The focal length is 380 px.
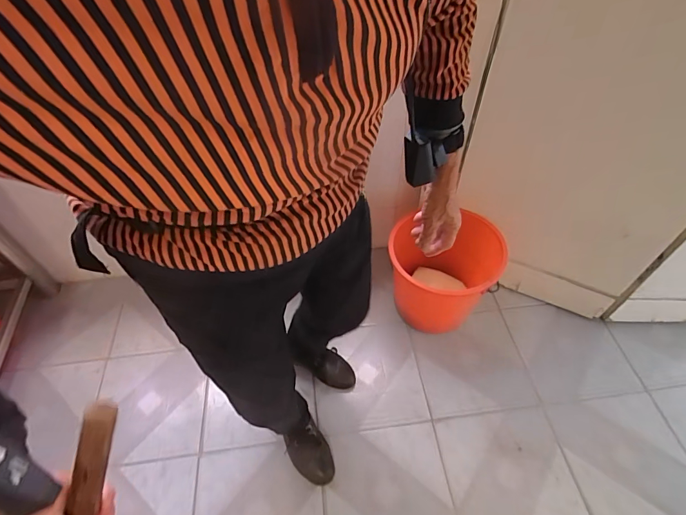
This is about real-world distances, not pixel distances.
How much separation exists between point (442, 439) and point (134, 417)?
0.857m

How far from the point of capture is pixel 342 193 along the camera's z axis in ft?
1.224

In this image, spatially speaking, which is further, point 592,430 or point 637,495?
point 592,430

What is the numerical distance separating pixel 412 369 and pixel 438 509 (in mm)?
350

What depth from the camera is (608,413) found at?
107.0 centimetres

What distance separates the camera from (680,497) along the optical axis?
0.943 meters

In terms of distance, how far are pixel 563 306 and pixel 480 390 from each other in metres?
0.434

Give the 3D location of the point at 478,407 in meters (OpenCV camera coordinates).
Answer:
(0.369, 0.410, 1.043)

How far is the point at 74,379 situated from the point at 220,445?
52.0cm

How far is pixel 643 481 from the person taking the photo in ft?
3.160

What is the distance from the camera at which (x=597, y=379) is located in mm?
1128

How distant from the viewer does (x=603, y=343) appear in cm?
117.5

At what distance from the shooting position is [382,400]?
1.080 m

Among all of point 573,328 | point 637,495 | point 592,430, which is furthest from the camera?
point 573,328

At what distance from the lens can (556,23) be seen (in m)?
1.229

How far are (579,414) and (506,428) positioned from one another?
0.840 feet

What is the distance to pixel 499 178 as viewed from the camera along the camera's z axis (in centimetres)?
127.9

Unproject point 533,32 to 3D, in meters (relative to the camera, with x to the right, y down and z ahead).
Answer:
(0.632, -0.745, 1.265)

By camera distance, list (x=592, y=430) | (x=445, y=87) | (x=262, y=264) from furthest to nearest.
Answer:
(x=592, y=430) > (x=445, y=87) > (x=262, y=264)

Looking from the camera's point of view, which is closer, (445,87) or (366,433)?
(445,87)

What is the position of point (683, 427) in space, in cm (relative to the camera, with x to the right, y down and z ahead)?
(90.8, 45.3, 101.6)

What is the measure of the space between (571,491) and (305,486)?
653 mm

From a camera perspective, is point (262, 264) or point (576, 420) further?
point (576, 420)
